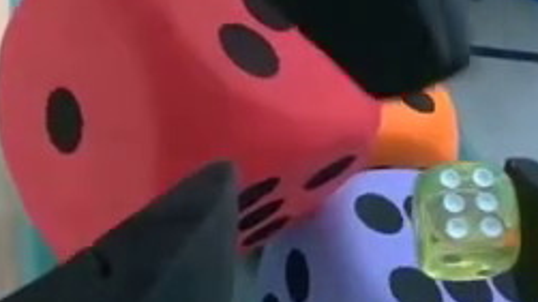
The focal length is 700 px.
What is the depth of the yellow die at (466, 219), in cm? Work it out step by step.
Actual size ≈ 1.8 cm
Opposite edges: (462, 161), (471, 278)
Size in the image = √((471 − 462)² + (278 − 161)²) = 117 px
Depth = focal length × actual size / size in the image = 700 × 1.8 / 117 = 10.8 cm
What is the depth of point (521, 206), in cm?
9.8
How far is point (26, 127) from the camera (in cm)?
19.0
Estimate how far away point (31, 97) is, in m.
0.187
